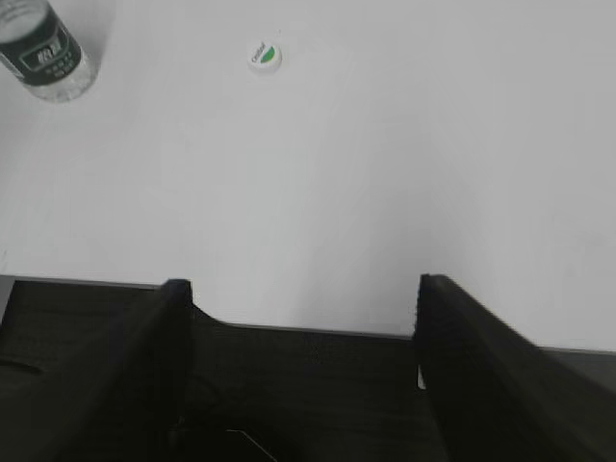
1. how much the gripper must go left-right, up-down and front-back for touching the bottle?
left 0.204 m, then up 0.031 m, then forward 0.307 m
2. would 0.5 m of forward travel leave the gripper short of the cap
Answer yes or no.
no
3. Lateral offset, tool tip to the cap?
left 0.030 m
